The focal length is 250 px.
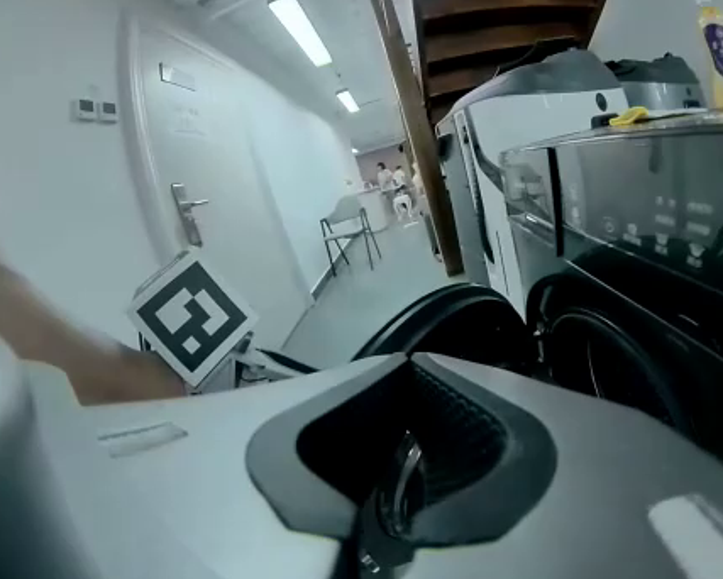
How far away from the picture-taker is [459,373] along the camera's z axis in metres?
0.09

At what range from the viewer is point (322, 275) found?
107.53 inches

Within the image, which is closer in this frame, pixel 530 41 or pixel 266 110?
pixel 530 41

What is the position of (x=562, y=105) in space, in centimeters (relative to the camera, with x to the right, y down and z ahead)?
(47.4, -42.7, 38.7)

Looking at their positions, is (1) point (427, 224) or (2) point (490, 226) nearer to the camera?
(2) point (490, 226)

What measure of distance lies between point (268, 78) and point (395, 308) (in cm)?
255.5

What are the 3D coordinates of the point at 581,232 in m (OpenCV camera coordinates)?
(0.213, -0.047, 0.189)

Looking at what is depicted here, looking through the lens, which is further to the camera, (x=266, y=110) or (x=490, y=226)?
(x=266, y=110)

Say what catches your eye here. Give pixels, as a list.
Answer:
- open door (444, 310)

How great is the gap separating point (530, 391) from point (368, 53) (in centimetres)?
361.3

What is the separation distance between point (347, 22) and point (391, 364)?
302.1 centimetres

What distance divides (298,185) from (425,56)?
6.035 feet

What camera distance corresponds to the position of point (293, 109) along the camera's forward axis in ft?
8.49

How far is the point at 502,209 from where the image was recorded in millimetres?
647

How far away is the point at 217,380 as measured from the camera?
6.51 inches

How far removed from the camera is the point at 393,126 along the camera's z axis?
11.642 ft

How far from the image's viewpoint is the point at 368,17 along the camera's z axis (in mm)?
1633

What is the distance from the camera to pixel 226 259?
1460 mm
